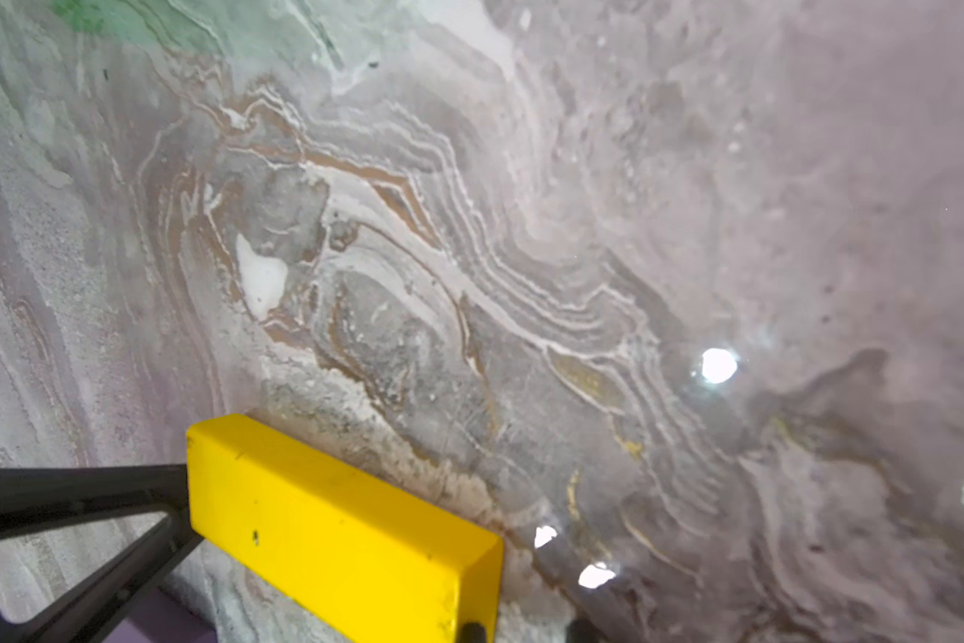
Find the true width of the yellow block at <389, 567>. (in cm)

3.1 cm

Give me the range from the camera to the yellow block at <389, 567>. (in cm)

9.7 cm

